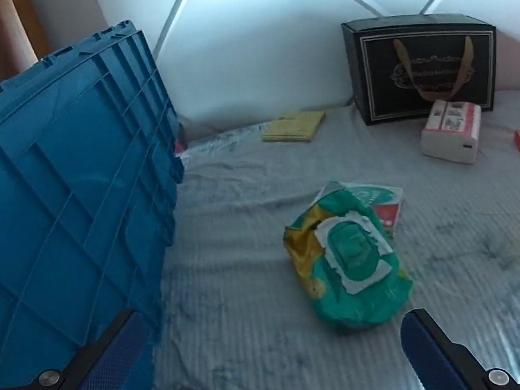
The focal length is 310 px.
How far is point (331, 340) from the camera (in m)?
0.287
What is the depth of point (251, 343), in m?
0.307
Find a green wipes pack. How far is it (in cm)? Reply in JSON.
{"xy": [349, 264], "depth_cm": 30.7}
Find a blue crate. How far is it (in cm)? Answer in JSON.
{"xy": [18, 229], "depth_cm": 12.7}
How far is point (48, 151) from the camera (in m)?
0.162
